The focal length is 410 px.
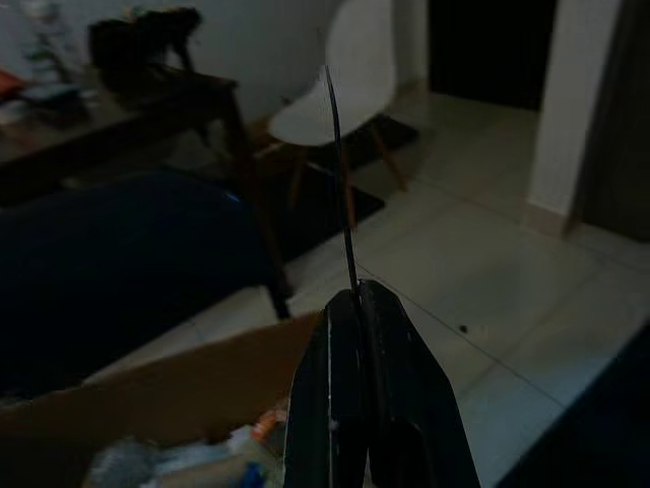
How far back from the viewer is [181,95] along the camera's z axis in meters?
0.895

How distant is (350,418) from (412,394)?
0.038 ft

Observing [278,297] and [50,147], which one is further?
[50,147]

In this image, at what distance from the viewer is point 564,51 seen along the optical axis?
1.096 metres

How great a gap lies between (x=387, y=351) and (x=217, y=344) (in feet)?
1.333

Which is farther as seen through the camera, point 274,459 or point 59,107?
point 59,107

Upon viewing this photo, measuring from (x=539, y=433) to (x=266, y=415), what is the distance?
2.236 ft

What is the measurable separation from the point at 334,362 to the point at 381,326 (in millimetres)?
13

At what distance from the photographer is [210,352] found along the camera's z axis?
45.2 cm

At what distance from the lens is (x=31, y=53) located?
1004mm

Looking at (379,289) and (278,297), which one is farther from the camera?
(278,297)

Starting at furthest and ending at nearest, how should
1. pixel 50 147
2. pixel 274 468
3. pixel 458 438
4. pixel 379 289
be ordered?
pixel 50 147 → pixel 274 468 → pixel 379 289 → pixel 458 438

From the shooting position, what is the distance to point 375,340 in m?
0.081

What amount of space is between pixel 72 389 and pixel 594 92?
50.75 inches

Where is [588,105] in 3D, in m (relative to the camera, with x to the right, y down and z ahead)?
(0.706, -0.360, 1.105)

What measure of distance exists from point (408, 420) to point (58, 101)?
46.24 inches

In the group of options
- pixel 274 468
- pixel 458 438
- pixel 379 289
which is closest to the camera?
pixel 458 438

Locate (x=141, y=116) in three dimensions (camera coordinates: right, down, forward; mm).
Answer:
(-387, -256, 857)

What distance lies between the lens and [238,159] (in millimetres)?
1026

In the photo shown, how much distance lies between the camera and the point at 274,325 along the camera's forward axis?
1.502 ft

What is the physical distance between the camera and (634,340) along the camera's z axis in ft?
3.252

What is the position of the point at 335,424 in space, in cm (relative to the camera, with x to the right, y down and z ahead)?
(0.1, 3.0, 6.6)

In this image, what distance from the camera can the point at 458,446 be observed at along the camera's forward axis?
6.6 cm
